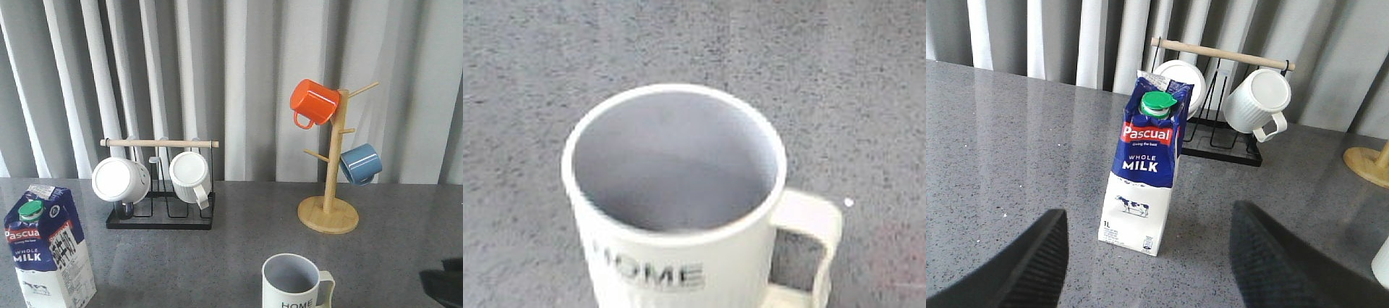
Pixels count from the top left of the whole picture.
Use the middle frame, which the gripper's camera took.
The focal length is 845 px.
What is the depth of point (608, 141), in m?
0.337
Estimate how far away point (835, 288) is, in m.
0.405
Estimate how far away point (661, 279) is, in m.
0.315
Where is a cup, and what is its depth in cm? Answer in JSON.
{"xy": [682, 248], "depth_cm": 29.9}
